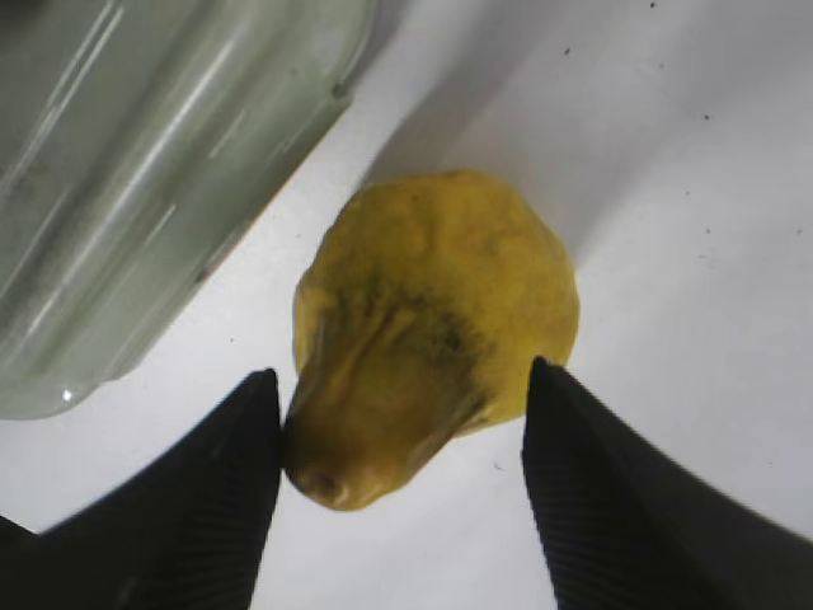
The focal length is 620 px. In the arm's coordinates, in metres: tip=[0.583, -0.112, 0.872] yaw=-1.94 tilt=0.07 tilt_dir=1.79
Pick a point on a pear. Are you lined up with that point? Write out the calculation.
Pear: pixel (427, 332)
Where the gripper would land: (403, 412)
Offset right in the picture ≈ 0.004 m
Offset up in the picture ≈ 0.014 m
Picture right, in the arm's axes = (cos(yaw), sin(yaw)) = (cos(-1.94), sin(-1.94)) = (-0.361, -0.933)
Picture up, in the arm's axes = (-sin(yaw), cos(yaw)) = (0.933, -0.361)
Move = offset right × picture right + offset up × picture up = 0.004 × (-0.361, -0.933) + 0.014 × (0.933, -0.361) = (0.012, -0.009) m
New position = tip + move = (0.583, -0.112) + (0.012, -0.009) = (0.595, -0.121) m
Distance to move = √(0.012² + (-0.009)²) = 0.015 m
Lined up (within 0.02 m)? 0.015 < 0.02, so yes
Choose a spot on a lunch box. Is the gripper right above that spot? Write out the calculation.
Lunch box: pixel (141, 165)
Where the gripper would land: (403, 412)
Offset right in the picture ≈ -0.050 m
Offset up in the picture ≈ 0.044 m
Picture right, in the arm's axes = (cos(yaw), sin(yaw)) = (cos(-1.94), sin(-1.94)) = (-0.361, -0.933)
Picture up, in the arm's axes = (-sin(yaw), cos(yaw)) = (0.933, -0.361)
Move = offset right × picture right + offset up × picture up = -0.050 × (-0.361, -0.933) + 0.044 × (0.933, -0.361) = (0.059, 0.031) m
New position = tip + move = (0.583, -0.112) + (0.059, 0.031) = (0.642, -0.081) m
Distance to move = √(0.059² + 0.031²) = 0.067 m
Lined up (within 0.02 m)? 0.067 ≥ 0.02, so no
